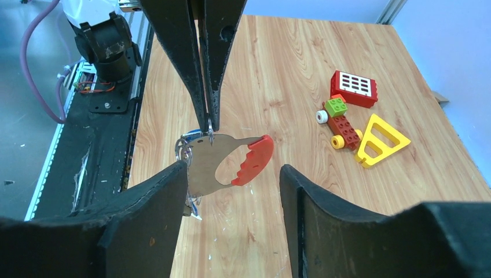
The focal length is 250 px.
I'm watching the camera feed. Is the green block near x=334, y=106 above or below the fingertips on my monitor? The green block near x=334, y=106 appears above the fingertips in the camera image.
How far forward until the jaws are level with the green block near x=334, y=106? Roughly 28.8 centimetres ahead of the tips.
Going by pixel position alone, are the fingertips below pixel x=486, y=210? No.
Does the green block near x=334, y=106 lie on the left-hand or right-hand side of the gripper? Easy: right.
